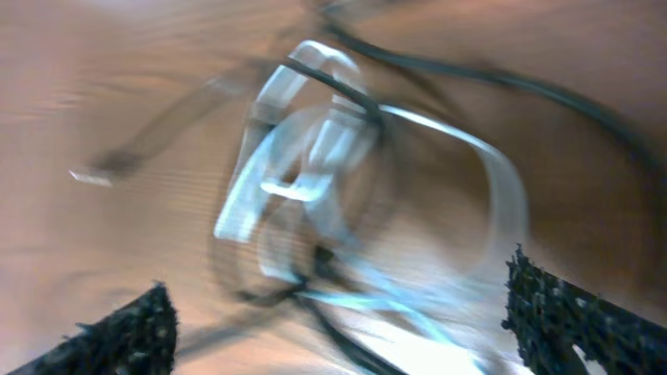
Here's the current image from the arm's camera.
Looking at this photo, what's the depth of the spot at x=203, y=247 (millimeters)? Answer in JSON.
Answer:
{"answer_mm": 241}
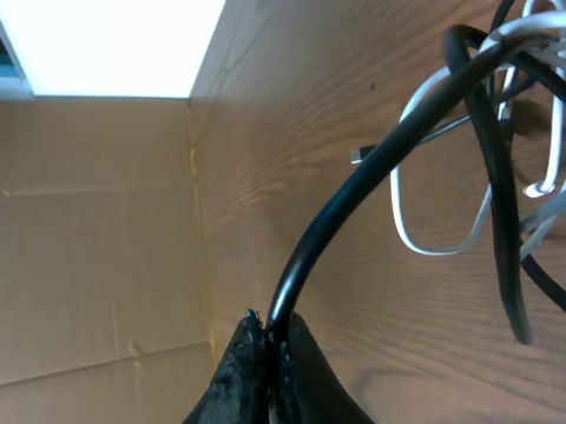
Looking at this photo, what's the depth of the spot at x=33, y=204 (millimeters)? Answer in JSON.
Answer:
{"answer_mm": 780}
